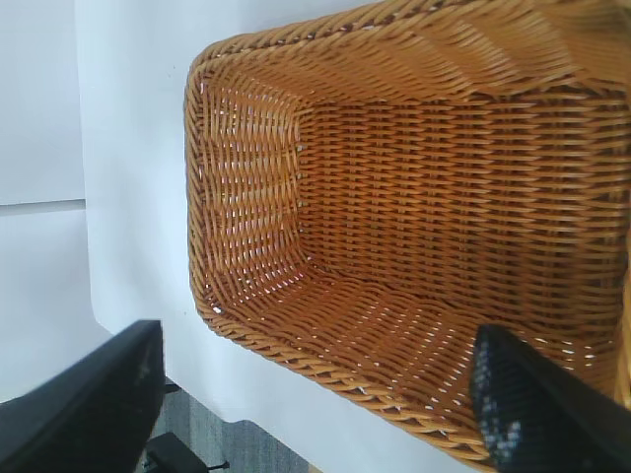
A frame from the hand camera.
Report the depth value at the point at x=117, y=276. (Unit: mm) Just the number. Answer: 639
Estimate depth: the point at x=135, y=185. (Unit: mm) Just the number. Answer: 585
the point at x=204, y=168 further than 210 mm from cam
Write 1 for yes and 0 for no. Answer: 1
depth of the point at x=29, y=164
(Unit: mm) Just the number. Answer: 670
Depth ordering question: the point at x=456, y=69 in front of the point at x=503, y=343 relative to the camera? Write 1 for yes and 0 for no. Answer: 0
